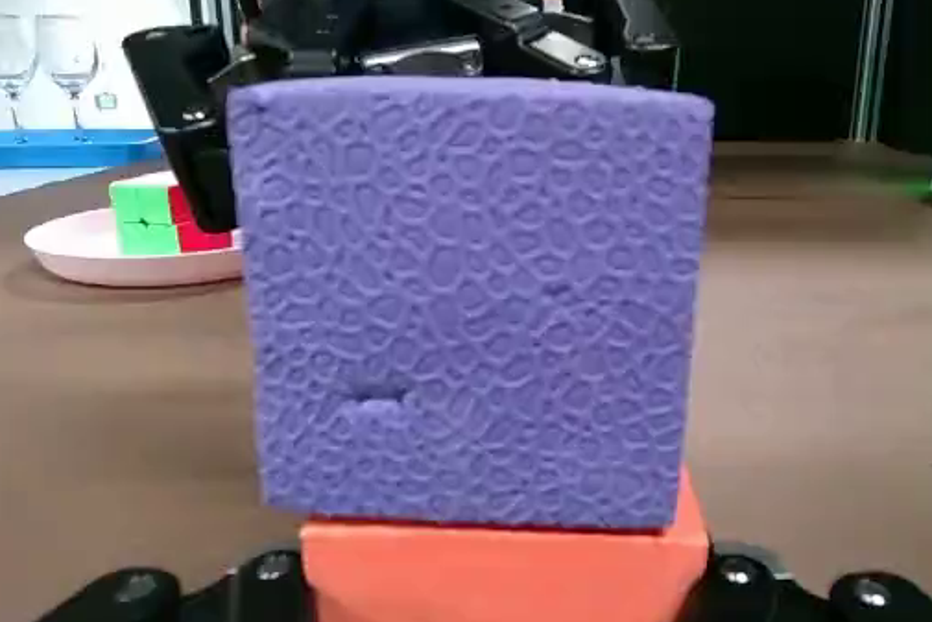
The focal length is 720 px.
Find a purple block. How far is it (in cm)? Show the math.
Location: (475, 246)
Opposite edges: (247, 290), (693, 310)
Apparent size = sqrt((693 - 247)^2 + (310 - 290)^2) = 446 px
True size ≈ 5.8 cm
Depth = focal length * true size / apparent size = 720 * 5.8 / 446 = 9.4 cm
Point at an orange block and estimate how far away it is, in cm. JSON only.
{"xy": [430, 613], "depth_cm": 10.4}
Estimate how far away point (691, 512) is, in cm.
10.8
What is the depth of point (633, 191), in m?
0.089
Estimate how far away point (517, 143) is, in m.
0.087
